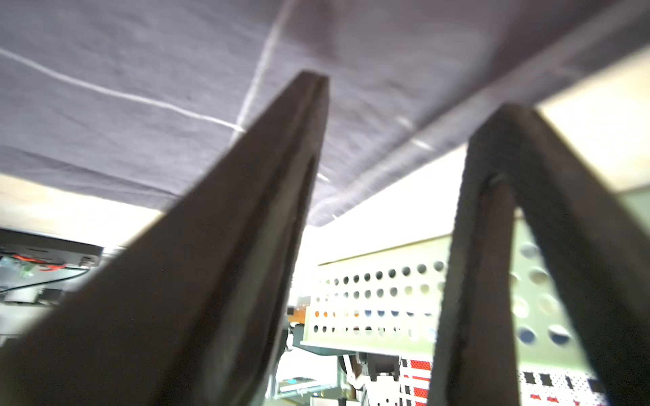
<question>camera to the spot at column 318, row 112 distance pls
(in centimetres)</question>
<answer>7 cm</answer>
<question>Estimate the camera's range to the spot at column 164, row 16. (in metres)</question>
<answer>0.07 m</answer>
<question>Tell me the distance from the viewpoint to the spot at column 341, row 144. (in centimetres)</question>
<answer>12 cm</answer>
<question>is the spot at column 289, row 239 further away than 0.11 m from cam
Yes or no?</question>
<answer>no</answer>
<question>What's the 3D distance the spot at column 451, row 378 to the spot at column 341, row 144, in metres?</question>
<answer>0.10 m</answer>
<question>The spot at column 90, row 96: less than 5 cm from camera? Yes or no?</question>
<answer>no</answer>
